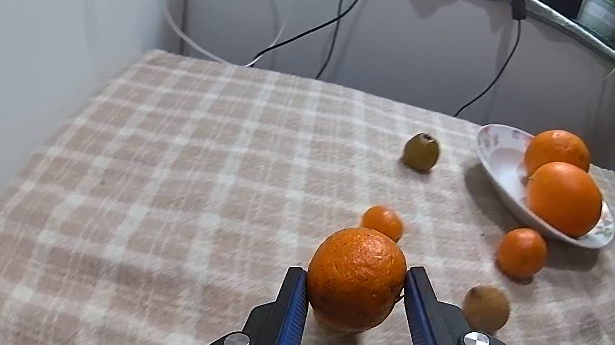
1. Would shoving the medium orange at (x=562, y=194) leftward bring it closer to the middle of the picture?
yes
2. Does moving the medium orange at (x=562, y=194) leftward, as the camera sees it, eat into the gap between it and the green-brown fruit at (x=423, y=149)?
yes
